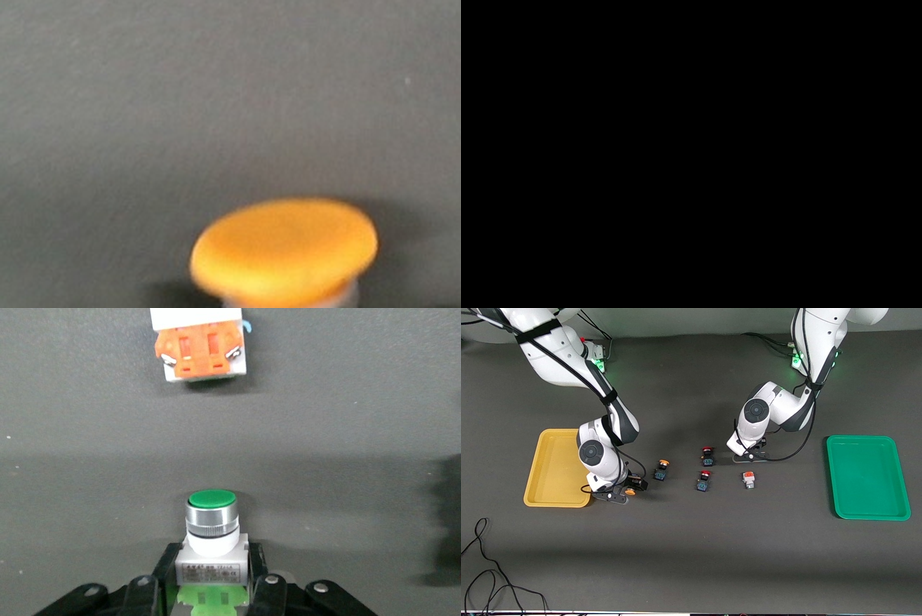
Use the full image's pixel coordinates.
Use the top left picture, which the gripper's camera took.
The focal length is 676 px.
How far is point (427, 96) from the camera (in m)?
0.157
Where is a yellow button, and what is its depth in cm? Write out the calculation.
Location: (282, 255)
Endpoints: (192, 256), (374, 256)
Size in the image = 374 - 192 = 182 px
Real size ≈ 4.0 cm
Depth = focal length · real size / size in the image = 676 · 4.0 / 182 = 14.9 cm
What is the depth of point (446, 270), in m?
0.163
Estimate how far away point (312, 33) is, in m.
0.156
